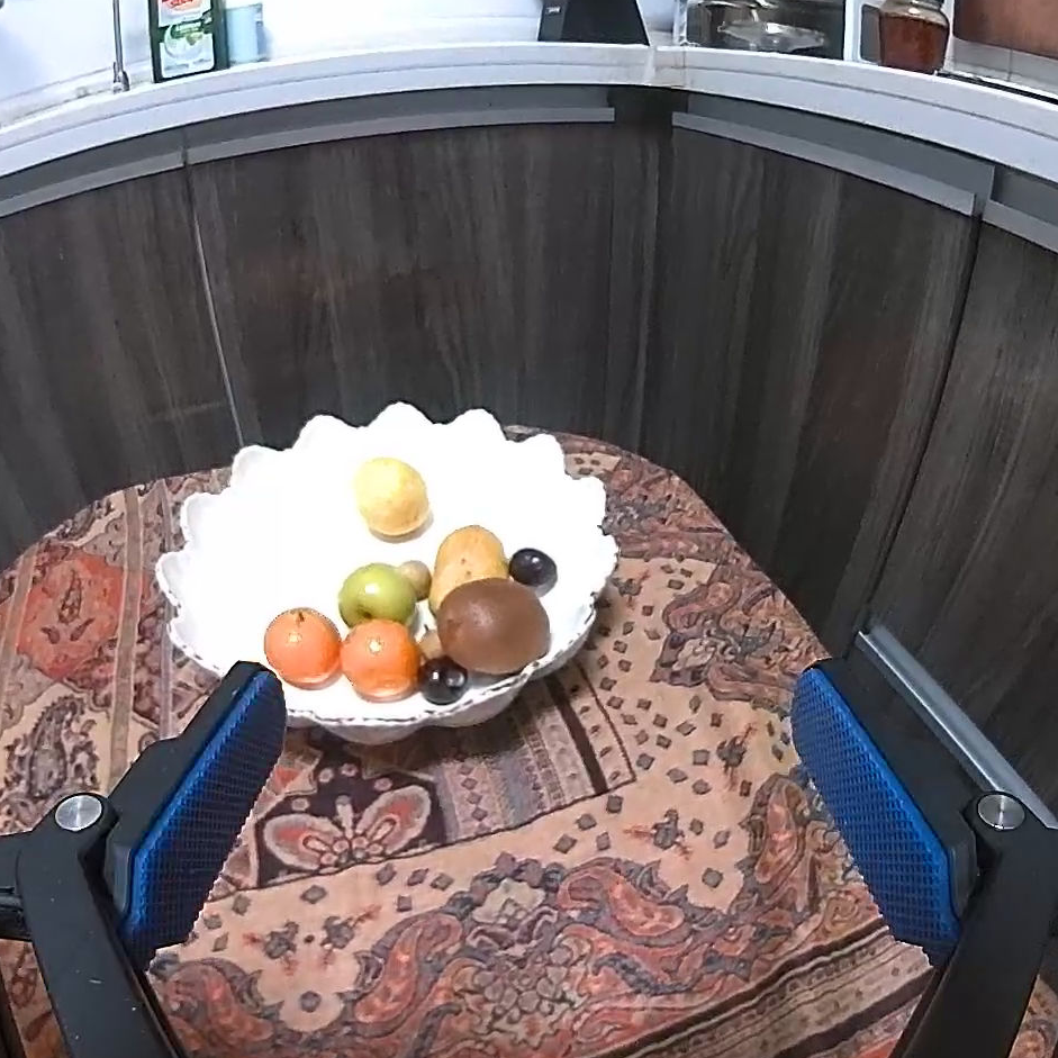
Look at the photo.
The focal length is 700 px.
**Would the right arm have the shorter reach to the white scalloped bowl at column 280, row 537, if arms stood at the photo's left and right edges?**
No

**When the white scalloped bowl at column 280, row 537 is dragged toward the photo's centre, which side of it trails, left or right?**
Left

